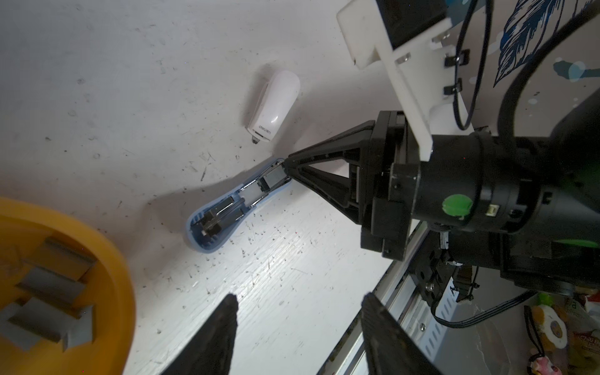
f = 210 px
which direction should the gripper slide sideways so it gets farther from the spare staples at (55, 282)?
right
In the photo, does the stapler at (224, 211) need to be moved right or left to come in line with the stationary gripper?
right
in the picture, is the stapler at (224, 211) down or up relative to the spare staples at (55, 282)?
up
